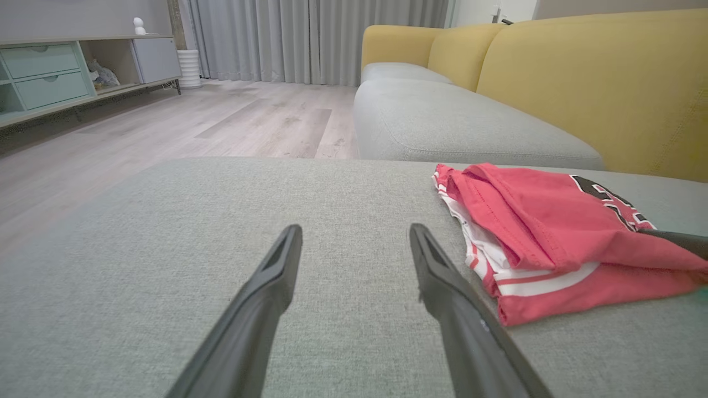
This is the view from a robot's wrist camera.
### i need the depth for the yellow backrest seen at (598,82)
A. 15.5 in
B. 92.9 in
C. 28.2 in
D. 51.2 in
C

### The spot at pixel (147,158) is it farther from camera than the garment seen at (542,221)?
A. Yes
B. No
A

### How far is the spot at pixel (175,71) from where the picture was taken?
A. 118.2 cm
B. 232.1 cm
B

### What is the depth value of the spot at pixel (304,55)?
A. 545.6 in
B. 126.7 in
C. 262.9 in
B

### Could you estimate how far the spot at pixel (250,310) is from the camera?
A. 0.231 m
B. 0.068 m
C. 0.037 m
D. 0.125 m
B

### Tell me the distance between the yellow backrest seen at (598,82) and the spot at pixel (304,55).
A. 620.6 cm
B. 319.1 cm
B

